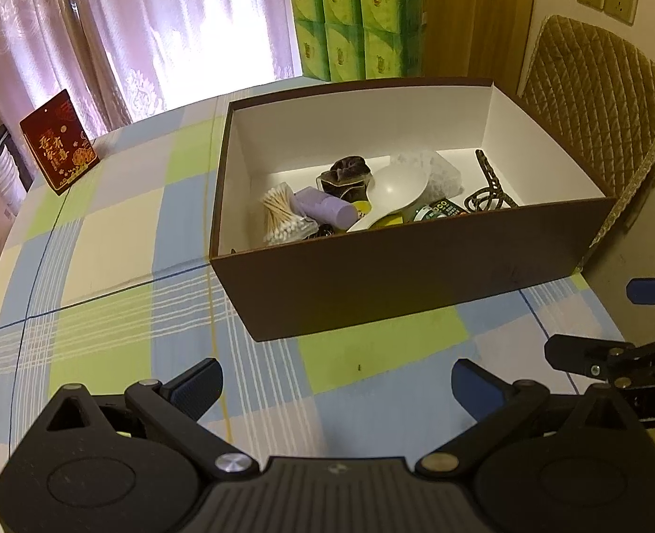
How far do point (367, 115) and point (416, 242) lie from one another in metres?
0.240

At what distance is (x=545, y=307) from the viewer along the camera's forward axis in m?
0.296

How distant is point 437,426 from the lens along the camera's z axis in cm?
24.4

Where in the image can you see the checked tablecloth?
(108, 259)

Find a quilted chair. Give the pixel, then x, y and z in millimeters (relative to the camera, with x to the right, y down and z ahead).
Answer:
(604, 94), at (572, -367, 495)

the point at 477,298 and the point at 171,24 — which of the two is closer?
the point at 477,298

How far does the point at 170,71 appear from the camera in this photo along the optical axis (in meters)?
1.233

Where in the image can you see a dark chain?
[494, 184]

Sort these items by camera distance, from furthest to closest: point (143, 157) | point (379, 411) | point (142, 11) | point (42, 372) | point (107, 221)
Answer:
point (142, 11), point (143, 157), point (107, 221), point (42, 372), point (379, 411)

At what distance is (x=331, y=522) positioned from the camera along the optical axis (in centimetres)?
4.4

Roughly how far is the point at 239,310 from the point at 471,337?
0.199 metres

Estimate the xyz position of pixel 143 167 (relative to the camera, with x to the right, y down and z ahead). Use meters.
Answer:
(-0.301, -0.163, 0.503)

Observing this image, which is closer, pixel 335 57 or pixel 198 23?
pixel 335 57

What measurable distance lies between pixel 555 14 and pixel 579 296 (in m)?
0.732

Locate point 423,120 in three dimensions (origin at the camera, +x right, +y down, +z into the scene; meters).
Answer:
(0.122, -0.189, 0.416)

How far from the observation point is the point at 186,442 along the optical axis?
6.4 centimetres

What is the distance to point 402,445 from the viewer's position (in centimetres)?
23.8

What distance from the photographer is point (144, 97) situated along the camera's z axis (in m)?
1.252

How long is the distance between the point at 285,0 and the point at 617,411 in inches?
60.92

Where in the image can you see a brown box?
(391,278)

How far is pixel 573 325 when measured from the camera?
0.919 ft

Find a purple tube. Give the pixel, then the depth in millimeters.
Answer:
(328,206), 346 millimeters

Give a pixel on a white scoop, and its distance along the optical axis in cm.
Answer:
(398, 186), 37.8 cm
